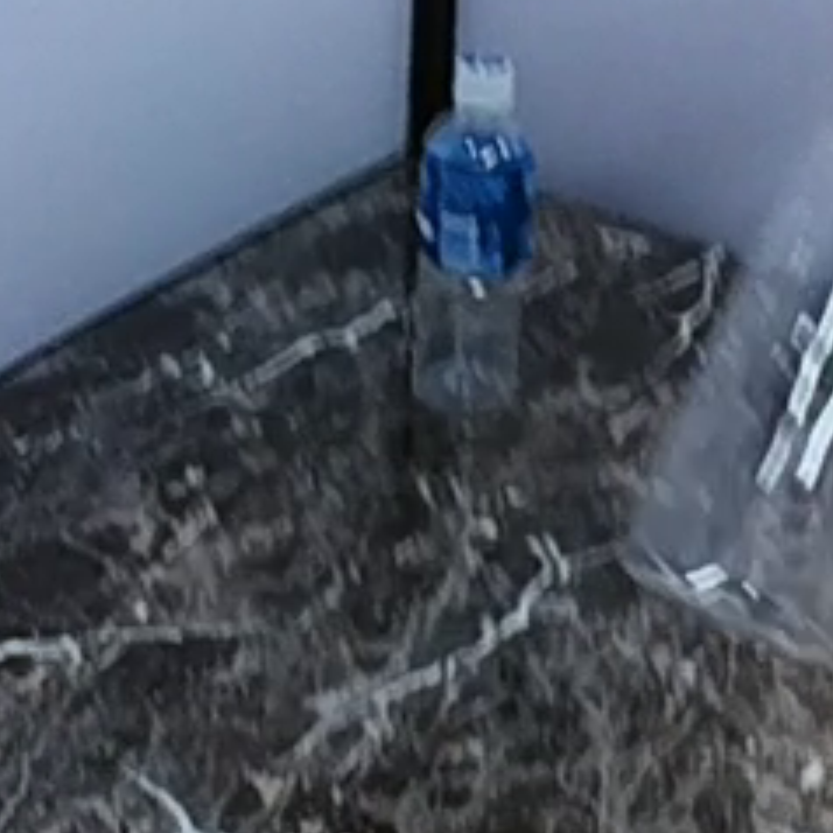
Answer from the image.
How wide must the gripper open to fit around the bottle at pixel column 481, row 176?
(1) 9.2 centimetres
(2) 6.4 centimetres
2
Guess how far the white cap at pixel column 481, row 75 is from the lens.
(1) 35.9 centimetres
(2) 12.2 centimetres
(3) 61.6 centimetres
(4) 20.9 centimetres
3
